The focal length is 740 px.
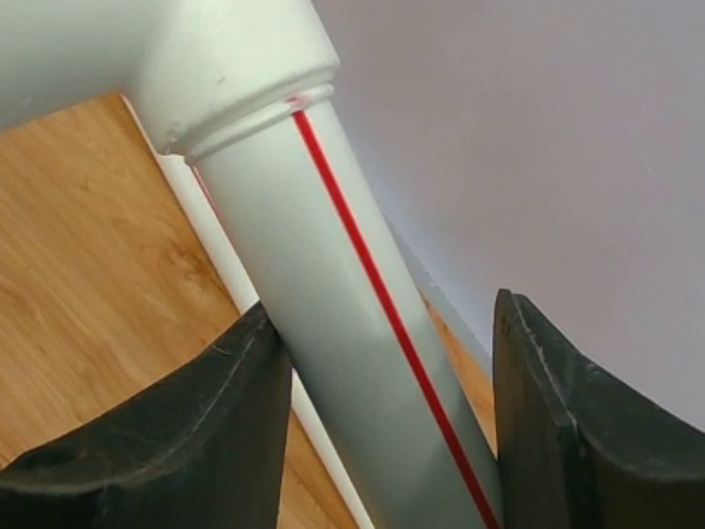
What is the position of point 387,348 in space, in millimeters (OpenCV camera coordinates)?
(6, 13, 119)

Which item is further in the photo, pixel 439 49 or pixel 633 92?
pixel 439 49

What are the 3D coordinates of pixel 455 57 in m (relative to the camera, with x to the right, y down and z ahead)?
(0.073, -0.146, 0.514)

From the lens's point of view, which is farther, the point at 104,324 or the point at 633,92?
the point at 104,324

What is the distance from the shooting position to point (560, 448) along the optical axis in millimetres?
80

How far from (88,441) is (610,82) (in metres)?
0.447

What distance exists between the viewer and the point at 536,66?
1.585 feet

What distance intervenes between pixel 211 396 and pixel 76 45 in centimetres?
4.9

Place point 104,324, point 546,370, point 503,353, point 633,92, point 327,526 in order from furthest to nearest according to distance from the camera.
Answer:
point 327,526
point 104,324
point 633,92
point 503,353
point 546,370

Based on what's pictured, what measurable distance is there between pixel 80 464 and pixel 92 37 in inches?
2.23

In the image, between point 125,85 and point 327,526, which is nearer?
point 125,85

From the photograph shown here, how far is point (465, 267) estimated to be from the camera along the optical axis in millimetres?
656

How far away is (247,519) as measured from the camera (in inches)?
4.28

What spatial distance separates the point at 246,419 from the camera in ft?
0.346

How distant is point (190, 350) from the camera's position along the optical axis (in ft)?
1.712

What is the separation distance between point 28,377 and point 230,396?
40.5 centimetres

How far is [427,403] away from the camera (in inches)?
4.79

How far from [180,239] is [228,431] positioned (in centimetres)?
44.9

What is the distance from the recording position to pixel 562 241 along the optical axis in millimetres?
572

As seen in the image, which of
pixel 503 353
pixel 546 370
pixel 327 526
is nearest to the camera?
pixel 546 370

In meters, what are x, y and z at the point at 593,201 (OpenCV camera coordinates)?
(0.176, -0.046, 0.530)

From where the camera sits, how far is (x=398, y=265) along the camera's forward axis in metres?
0.122

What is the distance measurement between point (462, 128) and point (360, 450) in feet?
1.501
